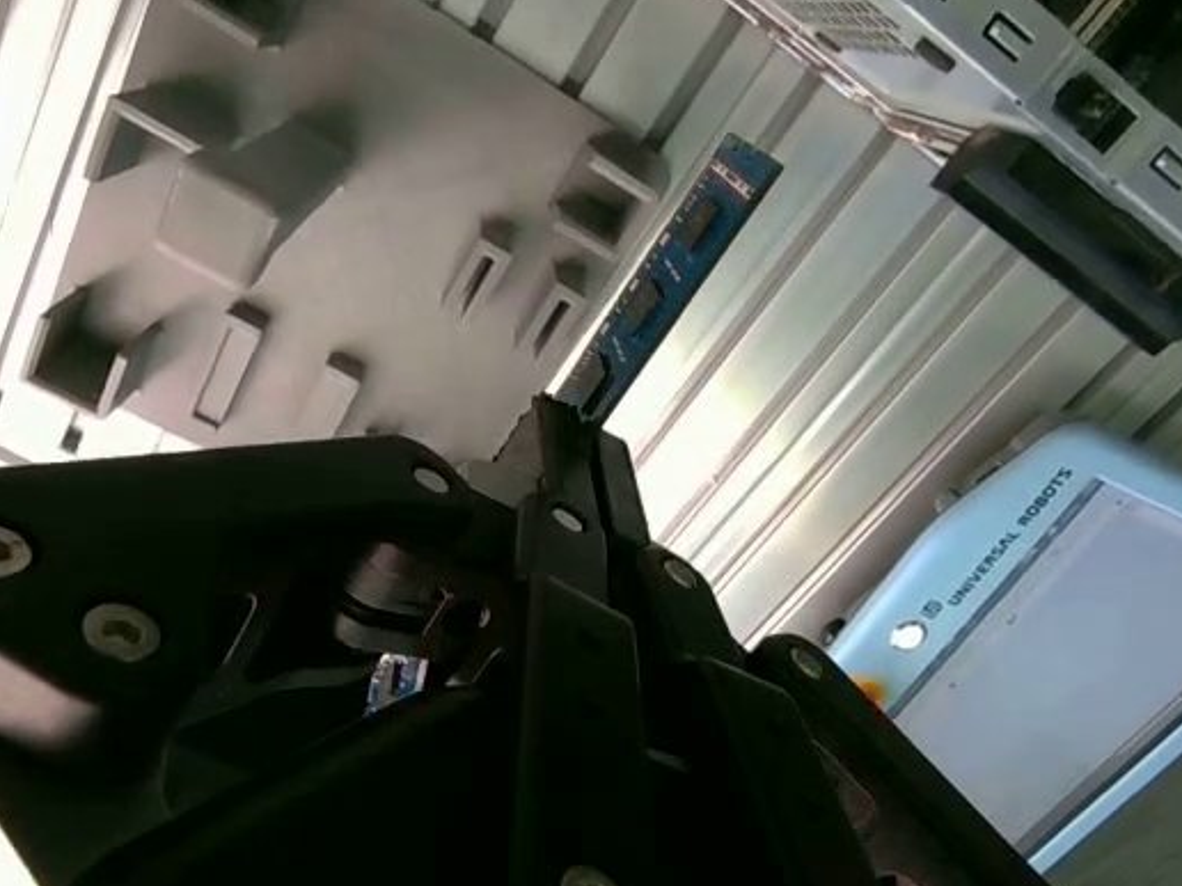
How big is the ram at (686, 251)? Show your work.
Physical size: about 5.4 cm
Edge pixels: (583, 408), (755, 149)
Size in pixels = sqrt((755 - 583)^2 + (408 - 149)^2) = 311 px
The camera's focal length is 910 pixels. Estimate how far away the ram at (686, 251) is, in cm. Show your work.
Distance = focal length * physical size / size in pixels = 910 * 5.4 / 311 = 15.8 cm
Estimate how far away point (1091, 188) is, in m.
0.228
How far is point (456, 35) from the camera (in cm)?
34.4
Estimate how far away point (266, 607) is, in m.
0.102
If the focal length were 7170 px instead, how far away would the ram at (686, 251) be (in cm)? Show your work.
Distance = focal length * physical size / size in pixels = 7170 * 5.4 / 311 = 124.5 cm
